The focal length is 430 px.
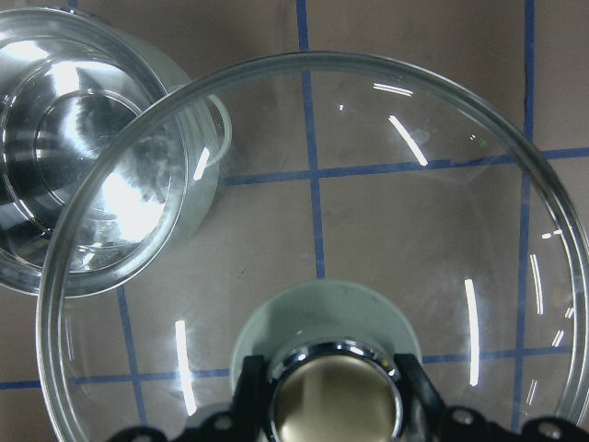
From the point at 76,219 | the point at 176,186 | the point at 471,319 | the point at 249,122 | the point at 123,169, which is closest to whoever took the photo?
the point at 76,219

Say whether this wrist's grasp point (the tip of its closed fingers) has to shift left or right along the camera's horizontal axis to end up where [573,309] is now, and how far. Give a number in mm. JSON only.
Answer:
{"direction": "right", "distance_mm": 115}

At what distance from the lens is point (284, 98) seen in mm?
460

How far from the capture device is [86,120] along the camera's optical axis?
43.6 cm

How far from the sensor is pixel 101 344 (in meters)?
0.525

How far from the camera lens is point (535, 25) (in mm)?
440

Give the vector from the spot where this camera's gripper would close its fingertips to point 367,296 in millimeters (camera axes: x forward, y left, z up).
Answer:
(1, -15, 31)

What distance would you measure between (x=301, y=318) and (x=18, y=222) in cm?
38.5

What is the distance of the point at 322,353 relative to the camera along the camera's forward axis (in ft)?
0.446

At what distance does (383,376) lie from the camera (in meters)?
0.134

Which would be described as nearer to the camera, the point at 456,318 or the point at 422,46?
the point at 422,46

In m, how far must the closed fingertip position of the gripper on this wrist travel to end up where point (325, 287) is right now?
0.034

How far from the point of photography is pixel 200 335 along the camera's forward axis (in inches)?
20.44

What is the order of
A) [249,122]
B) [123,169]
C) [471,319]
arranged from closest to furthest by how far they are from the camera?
[123,169] < [249,122] < [471,319]

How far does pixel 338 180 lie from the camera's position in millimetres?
477

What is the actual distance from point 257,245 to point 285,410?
366 millimetres

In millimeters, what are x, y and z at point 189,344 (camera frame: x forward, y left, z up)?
(522, 136, -155)

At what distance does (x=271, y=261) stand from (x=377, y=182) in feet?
0.496

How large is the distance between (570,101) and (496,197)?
0.411 feet

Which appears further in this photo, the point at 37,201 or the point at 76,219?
the point at 37,201

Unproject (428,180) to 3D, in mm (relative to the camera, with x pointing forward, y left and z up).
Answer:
(474, -143, 43)

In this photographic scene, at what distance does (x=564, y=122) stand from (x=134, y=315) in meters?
0.538

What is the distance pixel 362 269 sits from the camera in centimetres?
49.6

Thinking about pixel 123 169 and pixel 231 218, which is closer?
pixel 123 169

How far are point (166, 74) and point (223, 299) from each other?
10.28 inches

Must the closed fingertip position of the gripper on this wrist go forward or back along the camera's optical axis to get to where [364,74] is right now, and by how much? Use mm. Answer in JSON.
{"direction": "forward", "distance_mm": 26}

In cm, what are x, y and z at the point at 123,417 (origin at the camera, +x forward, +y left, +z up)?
(54.4, 22.6, -25.6)
